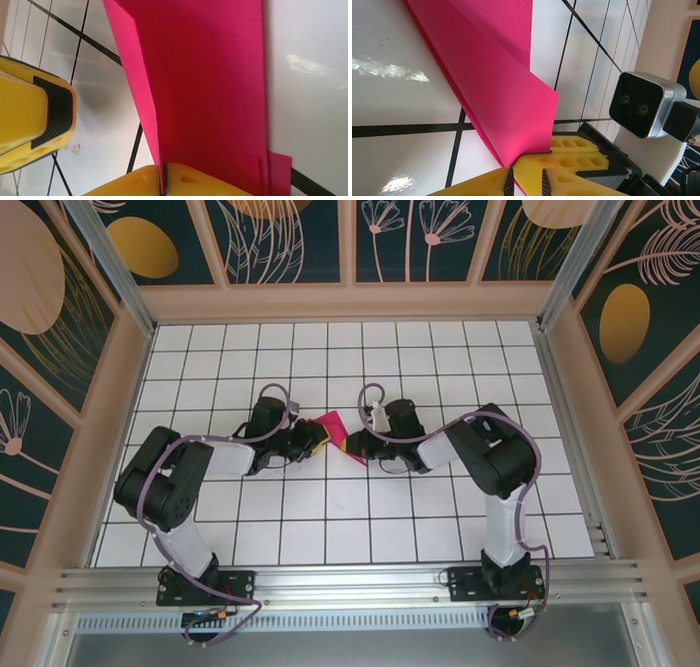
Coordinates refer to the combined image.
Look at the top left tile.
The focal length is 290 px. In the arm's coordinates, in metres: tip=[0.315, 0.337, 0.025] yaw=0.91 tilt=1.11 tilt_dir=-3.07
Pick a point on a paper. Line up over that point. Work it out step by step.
Paper: at (210, 55)
Where the gripper would land: (196, 178)
Gap right in the image ≈ 0.016 m
Gap up in the image ≈ 0.039 m
Image right, in the arm's axes = (cos(yaw), sin(yaw)) = (cos(0.91), sin(0.91)) = (0.614, 0.790)
Image up, in the arm's axes = (-sin(yaw), cos(yaw)) = (-0.790, 0.614)
Move = gap right × image right + gap up × image up = 0.016 × (0.614, 0.790) + 0.039 × (-0.790, 0.614) = (-0.021, 0.037) m
Target = tip + move = (0.315, 0.337) + (-0.021, 0.037) = (0.294, 0.374) m
Length of the move = √((-0.021)² + 0.037²) = 0.043 m
Lined up to begin with (within 0.02 m)? 0.043 ≥ 0.02, so no
